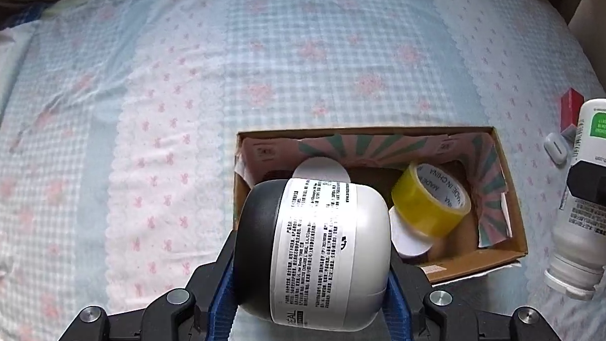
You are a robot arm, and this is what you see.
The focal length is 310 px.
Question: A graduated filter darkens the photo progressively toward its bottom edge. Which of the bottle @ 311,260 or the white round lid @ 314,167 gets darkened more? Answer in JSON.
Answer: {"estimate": "the bottle"}

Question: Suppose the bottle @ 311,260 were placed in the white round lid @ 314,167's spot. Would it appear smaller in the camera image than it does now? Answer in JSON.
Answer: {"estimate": "yes"}

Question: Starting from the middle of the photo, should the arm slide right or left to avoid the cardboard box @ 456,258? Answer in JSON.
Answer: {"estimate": "left"}

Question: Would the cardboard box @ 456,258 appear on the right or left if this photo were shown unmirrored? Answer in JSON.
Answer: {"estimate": "right"}

